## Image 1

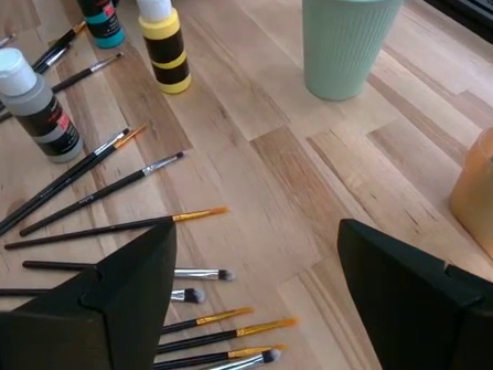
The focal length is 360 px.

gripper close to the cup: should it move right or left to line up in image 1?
Right
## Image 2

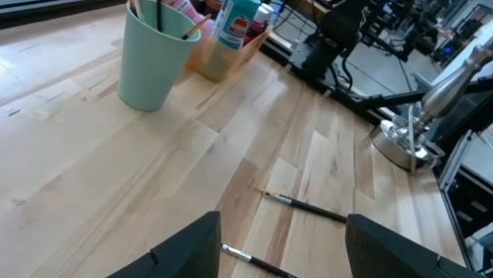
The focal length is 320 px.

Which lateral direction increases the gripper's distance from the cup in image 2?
Right
